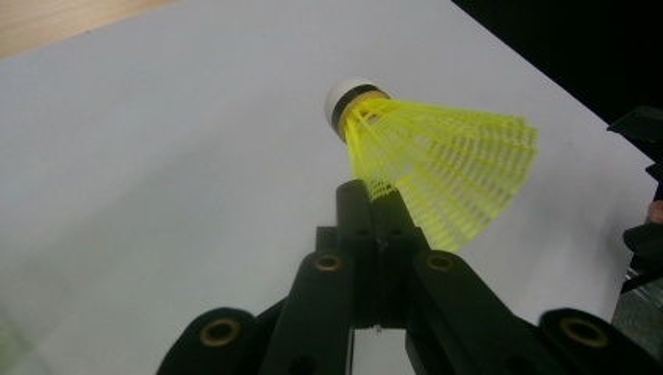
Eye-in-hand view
**the depth at the shuttlecock at column 438, row 166?
A. 4.3in B. 7.6in**
A

**How far off is the spot at pixel column 277, row 185 from the shuttlecock at column 438, row 166?
A. 4.7in B. 7.0in C. 2.1in D. 3.1in**
B

**Note to self: check how much farther the spot at pixel column 518, row 49 is from the camera than the spot at pixel column 277, row 185.
A. 8.8in B. 4.5in**
A

**Where along the depth axis is the spot at pixel column 116, row 347, counting from the camera?
A. 7.7in B. 14.7in**
A

**Not the pixel distance, the real one: how far is the spot at pixel column 415, row 282 from the spot at pixel column 116, row 347?
A. 2.2in B. 4.2in C. 8.0in**
C

**Say the depth of the spot at pixel column 415, row 282.
A. 2.8in B. 1.1in C. 1.7in**
A

**Guess how far the spot at pixel column 546, row 217 is from the lens.
A. 13.1in B. 6.1in C. 28.0in**
A

